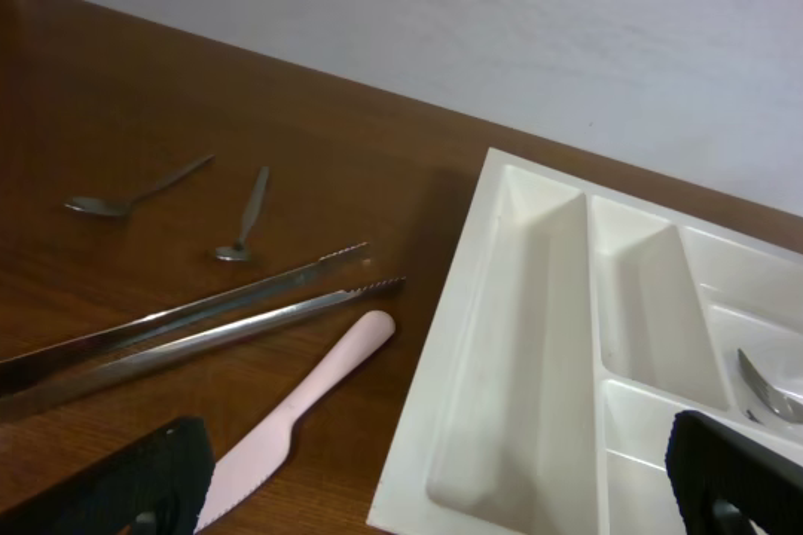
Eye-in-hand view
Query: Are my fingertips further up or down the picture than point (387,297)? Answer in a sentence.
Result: In the picture, the fingertips appear further down.
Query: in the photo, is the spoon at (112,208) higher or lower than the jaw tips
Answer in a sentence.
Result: In the photo, the spoon at (112,208) appears higher than the jaw tips.
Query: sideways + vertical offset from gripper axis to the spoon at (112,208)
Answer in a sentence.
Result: It's 22.5 centimetres left and 3.4 centimetres down in the gripper's frame.
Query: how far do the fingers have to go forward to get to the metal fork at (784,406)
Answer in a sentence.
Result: I'd say 19.2 centimetres.
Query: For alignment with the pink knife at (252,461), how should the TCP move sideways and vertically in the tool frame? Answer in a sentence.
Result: Go 8.8 centimetres left and 10.7 centimetres down.
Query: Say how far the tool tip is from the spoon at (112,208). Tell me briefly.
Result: Around 33.0 centimetres to the spoon at (112,208).
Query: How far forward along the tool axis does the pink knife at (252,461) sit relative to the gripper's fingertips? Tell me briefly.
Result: Still 9.0 centimetres.
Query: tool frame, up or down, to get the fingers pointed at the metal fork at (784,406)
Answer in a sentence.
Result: It's down in the gripper's frame.
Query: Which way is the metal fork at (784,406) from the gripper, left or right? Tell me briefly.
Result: right
